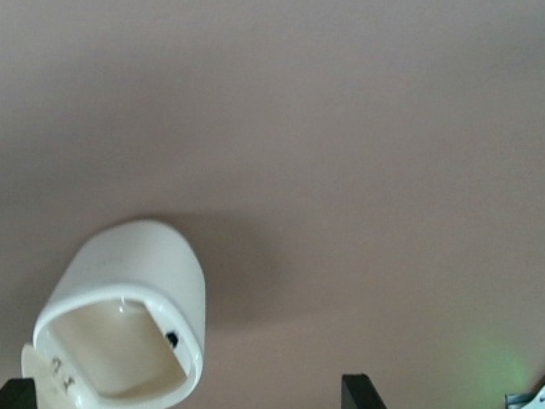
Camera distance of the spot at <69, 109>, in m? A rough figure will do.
0.45 metres.
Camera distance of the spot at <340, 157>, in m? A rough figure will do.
0.49 metres.
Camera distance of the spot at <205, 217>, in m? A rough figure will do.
0.51 metres.
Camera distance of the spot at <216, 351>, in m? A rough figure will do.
0.59 metres.
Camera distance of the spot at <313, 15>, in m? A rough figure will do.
0.43 metres.
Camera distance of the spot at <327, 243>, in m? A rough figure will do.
0.53 metres.
